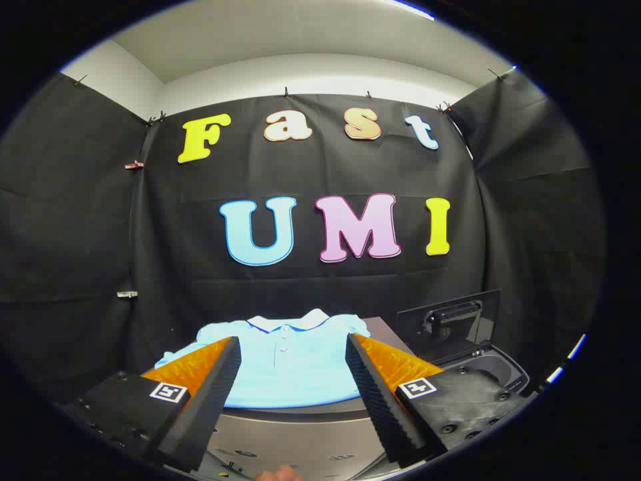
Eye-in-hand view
| depth of the light blue polo shirt at (288, 364) (inches) | 9 |
| proximity winner the spot at pixel (271, 406) vs the spot at pixel (250, 385) | spot at pixel (271, 406) |
| the spot at pixel (175, 149) vs the spot at pixel (418, 157) nearer camera | spot at pixel (175, 149) |
| sensor-to-spot at pixel (422, 111) distance (inches) | 40 |
